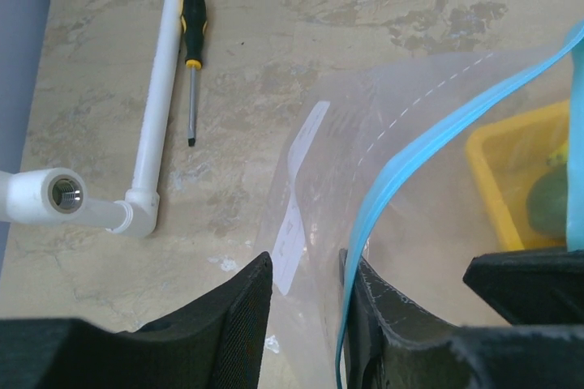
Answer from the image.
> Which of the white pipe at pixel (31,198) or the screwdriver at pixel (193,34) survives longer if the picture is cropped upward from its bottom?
the screwdriver
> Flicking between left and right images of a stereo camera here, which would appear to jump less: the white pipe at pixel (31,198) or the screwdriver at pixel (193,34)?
the screwdriver
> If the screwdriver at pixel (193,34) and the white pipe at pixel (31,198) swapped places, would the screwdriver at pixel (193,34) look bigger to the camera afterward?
yes
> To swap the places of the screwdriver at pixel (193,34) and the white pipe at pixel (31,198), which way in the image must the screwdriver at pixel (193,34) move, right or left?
left
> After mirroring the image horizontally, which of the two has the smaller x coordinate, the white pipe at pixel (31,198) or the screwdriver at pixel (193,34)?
the screwdriver
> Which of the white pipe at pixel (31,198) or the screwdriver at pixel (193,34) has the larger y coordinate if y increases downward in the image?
the white pipe
